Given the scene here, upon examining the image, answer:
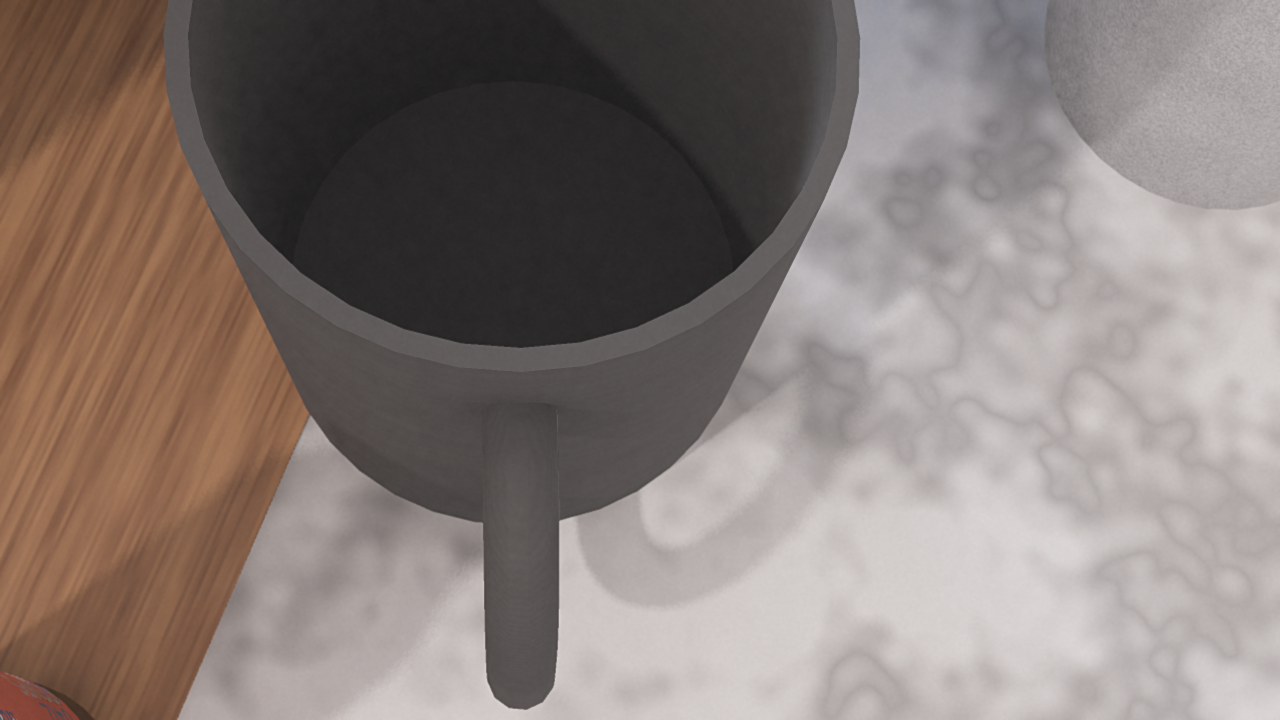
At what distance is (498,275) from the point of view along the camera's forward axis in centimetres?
32.2

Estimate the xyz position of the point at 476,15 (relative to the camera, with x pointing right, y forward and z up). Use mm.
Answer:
(-29, 304, 60)

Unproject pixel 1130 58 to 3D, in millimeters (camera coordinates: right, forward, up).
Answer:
(89, 312, 54)

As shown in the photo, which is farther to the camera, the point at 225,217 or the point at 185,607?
the point at 185,607

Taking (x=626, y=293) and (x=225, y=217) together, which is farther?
(x=626, y=293)

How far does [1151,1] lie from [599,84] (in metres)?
0.100

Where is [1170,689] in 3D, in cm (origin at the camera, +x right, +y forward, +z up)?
(9.7, 31.5, -6.0)

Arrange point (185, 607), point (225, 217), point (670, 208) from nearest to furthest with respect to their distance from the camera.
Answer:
point (225, 217)
point (185, 607)
point (670, 208)

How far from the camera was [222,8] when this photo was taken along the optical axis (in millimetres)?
234

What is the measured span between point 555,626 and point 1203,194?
175 millimetres

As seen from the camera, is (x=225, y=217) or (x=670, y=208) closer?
(x=225, y=217)

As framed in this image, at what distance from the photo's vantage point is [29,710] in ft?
0.833

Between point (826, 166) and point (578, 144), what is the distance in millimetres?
118

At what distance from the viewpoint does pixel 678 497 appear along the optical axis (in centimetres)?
31.8

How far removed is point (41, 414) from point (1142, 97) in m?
0.208

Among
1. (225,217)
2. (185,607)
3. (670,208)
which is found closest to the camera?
(225,217)

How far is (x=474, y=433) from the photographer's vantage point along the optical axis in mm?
243

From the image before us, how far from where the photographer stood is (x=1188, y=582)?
0.321m

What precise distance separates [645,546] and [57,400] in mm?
110

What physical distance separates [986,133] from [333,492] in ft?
0.474

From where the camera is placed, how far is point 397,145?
1.073 ft

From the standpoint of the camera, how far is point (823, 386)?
1.068ft

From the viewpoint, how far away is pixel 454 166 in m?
0.327
